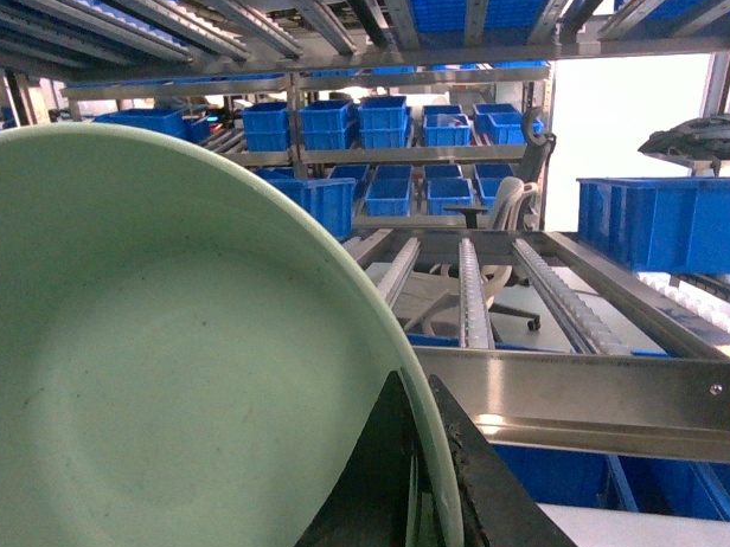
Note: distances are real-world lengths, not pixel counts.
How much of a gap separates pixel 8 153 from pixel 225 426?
0.075m

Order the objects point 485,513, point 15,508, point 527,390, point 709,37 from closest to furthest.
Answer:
point 485,513, point 15,508, point 527,390, point 709,37

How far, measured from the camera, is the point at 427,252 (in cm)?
131.0

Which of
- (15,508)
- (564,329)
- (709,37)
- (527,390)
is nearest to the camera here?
(15,508)

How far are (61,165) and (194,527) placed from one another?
0.295 feet

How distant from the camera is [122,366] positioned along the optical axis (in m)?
0.123

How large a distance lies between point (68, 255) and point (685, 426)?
0.556 meters

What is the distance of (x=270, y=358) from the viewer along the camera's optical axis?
115mm

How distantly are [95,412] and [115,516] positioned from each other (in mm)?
27

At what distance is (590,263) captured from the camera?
0.908 m

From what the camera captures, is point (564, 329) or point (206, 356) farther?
point (564, 329)

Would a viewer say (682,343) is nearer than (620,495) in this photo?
Yes

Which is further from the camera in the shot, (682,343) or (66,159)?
(682,343)

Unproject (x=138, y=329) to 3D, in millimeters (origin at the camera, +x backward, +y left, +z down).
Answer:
(-122, 58, 15)

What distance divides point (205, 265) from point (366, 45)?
4.245ft

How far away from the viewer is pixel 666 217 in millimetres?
876

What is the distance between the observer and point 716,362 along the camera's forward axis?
446mm

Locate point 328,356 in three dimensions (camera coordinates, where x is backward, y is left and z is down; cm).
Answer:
(-10.4, 0.8, 1.8)

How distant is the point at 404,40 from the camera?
3.841 feet

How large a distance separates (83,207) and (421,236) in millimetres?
1292

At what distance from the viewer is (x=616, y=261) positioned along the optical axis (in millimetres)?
965

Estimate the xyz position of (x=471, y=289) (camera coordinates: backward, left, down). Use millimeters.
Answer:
(-831, -187, 28)

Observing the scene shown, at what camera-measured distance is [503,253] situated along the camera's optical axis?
128.1 centimetres
